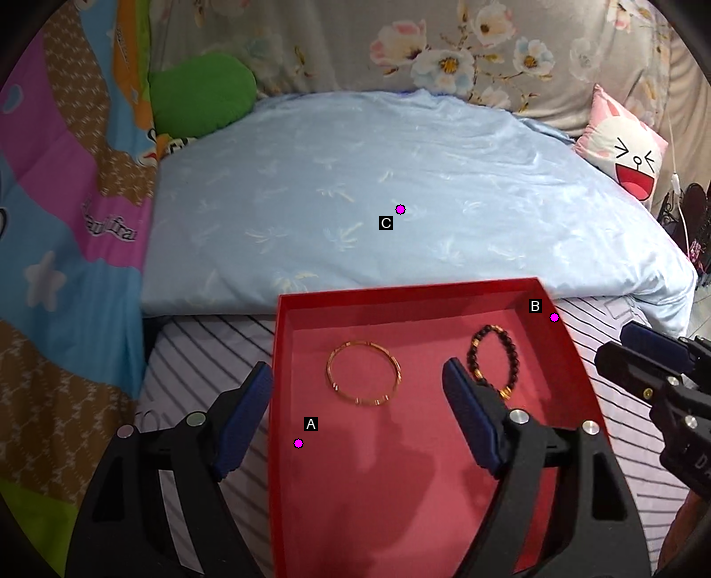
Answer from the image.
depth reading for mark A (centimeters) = 17.8
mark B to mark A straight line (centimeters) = 23.9
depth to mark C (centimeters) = 30.9
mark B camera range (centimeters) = 19.8
